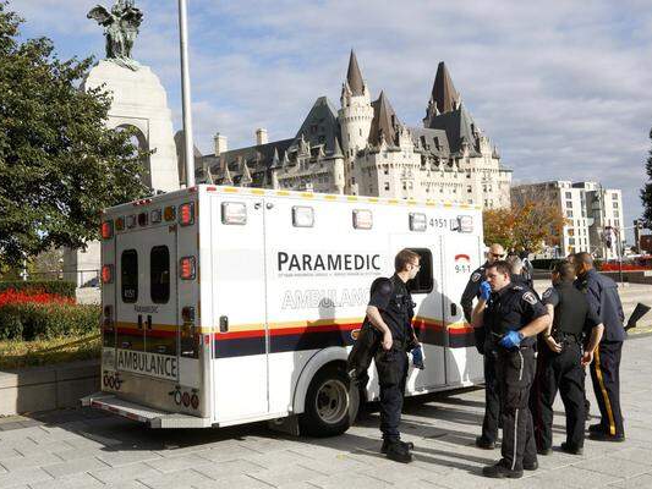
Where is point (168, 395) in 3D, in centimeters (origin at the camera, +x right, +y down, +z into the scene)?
(-167, 160, 707)

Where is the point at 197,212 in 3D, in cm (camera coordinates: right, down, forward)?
(-129, -33, 673)

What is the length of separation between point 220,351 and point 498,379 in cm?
267

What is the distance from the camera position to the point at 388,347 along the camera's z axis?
6.29 meters

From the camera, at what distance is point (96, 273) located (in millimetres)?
31563

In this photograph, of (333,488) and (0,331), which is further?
(0,331)

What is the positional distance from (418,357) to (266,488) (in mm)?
2046

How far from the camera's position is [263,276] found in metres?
7.13

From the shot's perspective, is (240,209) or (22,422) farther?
(22,422)

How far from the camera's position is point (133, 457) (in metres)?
6.82

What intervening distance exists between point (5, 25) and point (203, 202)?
9343 mm

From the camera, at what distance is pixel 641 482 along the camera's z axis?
5.61 m

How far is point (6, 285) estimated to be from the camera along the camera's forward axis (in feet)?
69.0

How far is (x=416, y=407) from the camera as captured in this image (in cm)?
910

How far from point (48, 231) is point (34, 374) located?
14.8 ft

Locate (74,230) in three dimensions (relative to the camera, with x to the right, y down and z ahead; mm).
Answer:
(-5112, -285, 13522)

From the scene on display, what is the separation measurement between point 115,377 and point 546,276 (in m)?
41.4

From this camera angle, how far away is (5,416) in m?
9.00

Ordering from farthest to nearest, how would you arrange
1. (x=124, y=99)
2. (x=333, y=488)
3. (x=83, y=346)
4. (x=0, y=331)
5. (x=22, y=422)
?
(x=124, y=99), (x=0, y=331), (x=83, y=346), (x=22, y=422), (x=333, y=488)

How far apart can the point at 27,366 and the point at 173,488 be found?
5.23 m

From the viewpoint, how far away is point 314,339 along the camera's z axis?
7.44 metres

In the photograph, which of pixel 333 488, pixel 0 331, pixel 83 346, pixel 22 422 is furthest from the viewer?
pixel 0 331

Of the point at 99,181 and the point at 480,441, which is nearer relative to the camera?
the point at 480,441
